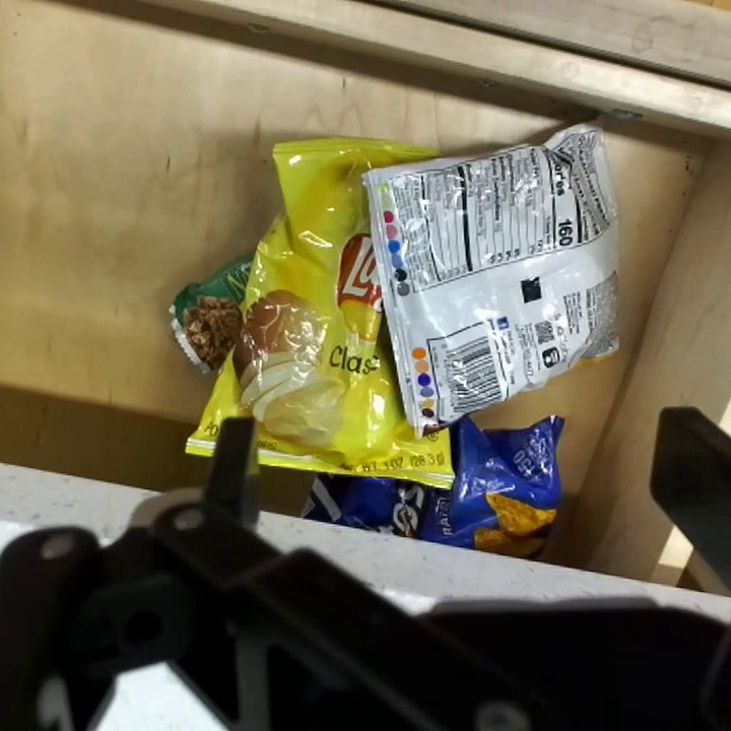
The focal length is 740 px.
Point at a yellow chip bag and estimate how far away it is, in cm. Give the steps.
Position in the image: (309, 379)
Edges: (318, 471), (360, 140)
Size in the image = sqrt((360 - 318)**2 + (471 - 140)**2) = 334 px
Actual size ~ 15.3 cm
Distance = focal length * actual size / size in the image = 740 * 15.3 / 334 = 33.9 cm
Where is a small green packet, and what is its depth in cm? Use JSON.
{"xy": [205, 308], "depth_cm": 36.8}
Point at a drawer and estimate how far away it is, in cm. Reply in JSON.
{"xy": [70, 128], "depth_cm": 36.2}
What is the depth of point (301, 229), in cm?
33.6
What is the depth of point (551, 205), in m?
0.339
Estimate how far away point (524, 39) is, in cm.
27.1
